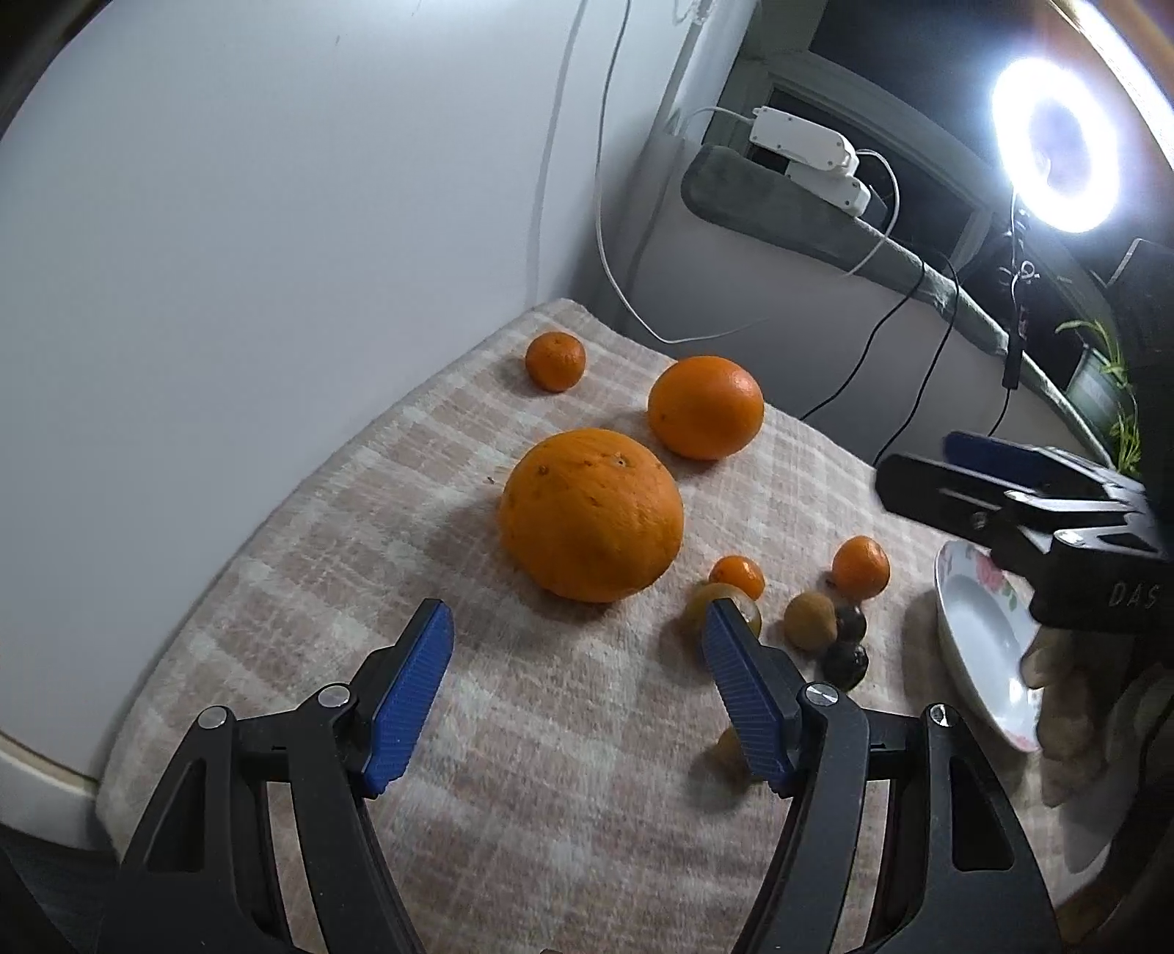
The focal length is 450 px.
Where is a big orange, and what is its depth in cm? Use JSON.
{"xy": [591, 514], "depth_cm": 15.2}
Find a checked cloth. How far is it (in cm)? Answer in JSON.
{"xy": [573, 742], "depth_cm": 13.6}
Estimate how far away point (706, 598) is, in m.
0.176
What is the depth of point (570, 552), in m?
0.153
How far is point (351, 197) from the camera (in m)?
0.126
